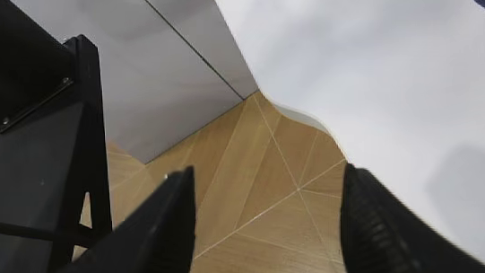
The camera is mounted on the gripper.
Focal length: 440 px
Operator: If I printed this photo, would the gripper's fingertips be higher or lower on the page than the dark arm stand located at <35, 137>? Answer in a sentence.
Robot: The gripper's fingertips are lower in the photo.
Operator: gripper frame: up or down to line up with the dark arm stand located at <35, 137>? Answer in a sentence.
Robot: For pointing at the dark arm stand located at <35, 137>, the required vertical shift in gripper coordinates is down.
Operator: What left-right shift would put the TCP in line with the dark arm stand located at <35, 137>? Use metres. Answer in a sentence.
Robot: Centering the tool tip on the dark arm stand located at <35, 137> calls for a sideways translation of 0.212m to the left.
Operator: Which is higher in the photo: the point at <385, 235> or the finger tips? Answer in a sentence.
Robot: The finger tips are higher in the photo.
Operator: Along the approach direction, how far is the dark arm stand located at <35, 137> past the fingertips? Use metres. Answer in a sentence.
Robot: In the pointing direction, the distance still to close between the jaws and the dark arm stand located at <35, 137> is 0.274m.
